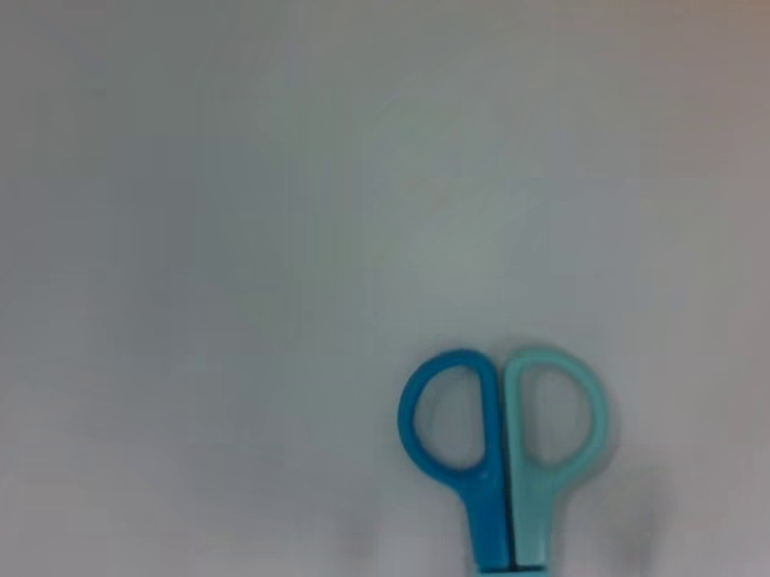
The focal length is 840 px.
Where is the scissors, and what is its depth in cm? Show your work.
Pixel: (507, 545)
Edges: (414, 461), (597, 461)
Size in the image = 597 - 414 = 183 px
Actual size ≈ 4.7 cm
Depth = focal length * actual size / size in the image = 840 * 4.7 / 183 = 21.6 cm
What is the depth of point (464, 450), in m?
0.223
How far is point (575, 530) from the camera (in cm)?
21.9
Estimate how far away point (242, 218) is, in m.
0.235
